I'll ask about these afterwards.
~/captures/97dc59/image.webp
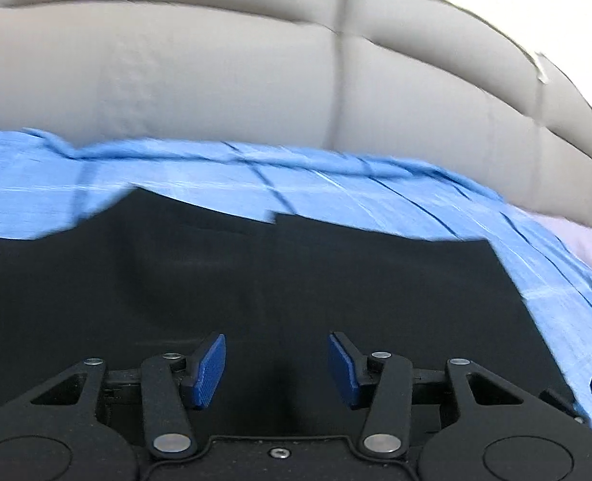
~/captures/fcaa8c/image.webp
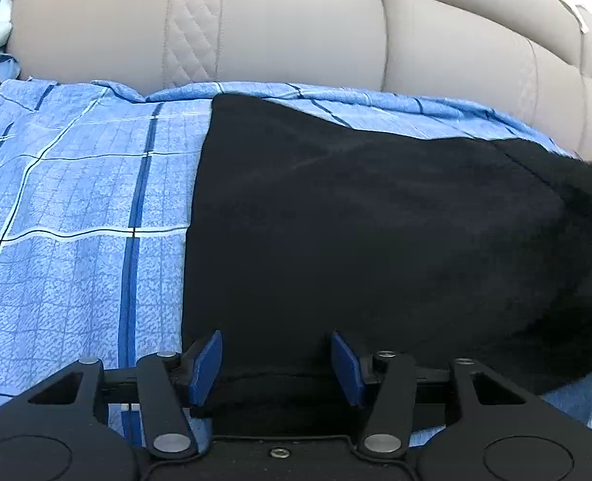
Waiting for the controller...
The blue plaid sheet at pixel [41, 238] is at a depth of 18.3 centimetres.
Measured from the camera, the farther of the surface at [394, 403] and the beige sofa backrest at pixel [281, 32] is the beige sofa backrest at pixel [281, 32].
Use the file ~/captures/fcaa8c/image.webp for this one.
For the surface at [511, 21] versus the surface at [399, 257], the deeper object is the surface at [511, 21].
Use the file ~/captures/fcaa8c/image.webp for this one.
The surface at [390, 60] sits 60.6 centimetres from the camera.
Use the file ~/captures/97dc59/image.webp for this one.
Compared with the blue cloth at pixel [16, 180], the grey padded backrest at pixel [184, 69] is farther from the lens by 17.2 centimetres.
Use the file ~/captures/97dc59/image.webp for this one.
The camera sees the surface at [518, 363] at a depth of 26.0 centimetres.
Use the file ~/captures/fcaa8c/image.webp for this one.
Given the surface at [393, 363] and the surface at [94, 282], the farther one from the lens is the surface at [94, 282].
